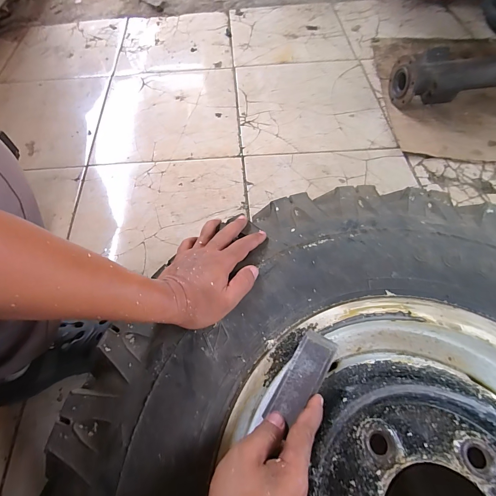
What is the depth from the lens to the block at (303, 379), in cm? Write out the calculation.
Edge pixels: (332, 341), (287, 428)
Physical span across the line of sight ≈ 10.8 cm
Span in the image = √((332 - 287)² + (428 - 341)²) = 98 px
Focal length ≈ 300 px
Distance = focal length · physical span / span in the image = 300 · 10.8 / 98 = 33.1 cm
